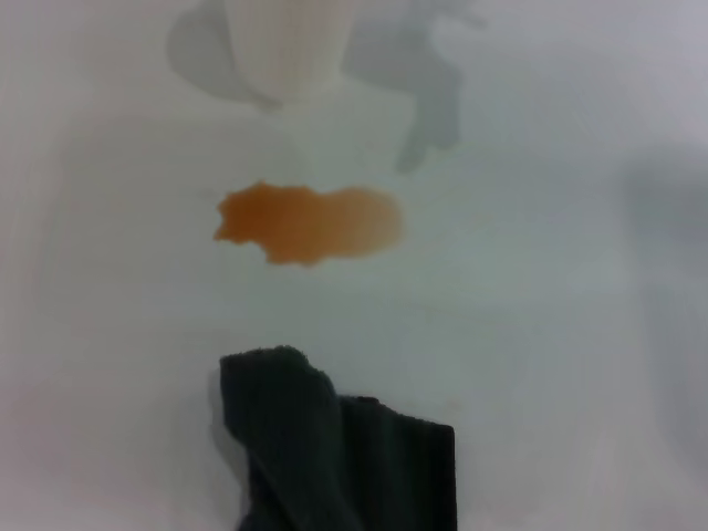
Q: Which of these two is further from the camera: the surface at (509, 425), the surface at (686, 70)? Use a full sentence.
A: Looking at the surface at (509, 425) and the surface at (686, 70), the one further back is the surface at (686, 70).
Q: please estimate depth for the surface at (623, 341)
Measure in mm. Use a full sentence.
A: The distance from the camera to the surface at (623, 341) is 288 millimetres.
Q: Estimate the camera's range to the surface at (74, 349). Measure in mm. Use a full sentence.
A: The range from the camera to the surface at (74, 349) is 250 millimetres.
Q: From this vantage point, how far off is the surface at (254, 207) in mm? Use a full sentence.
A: The surface at (254, 207) appears at a camera distance of 293 millimetres.
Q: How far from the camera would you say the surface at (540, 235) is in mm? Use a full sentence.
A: From the lens, the surface at (540, 235) is about 310 millimetres away.
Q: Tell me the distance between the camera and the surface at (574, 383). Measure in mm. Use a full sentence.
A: The image puts the surface at (574, 383) at a depth of 274 millimetres.
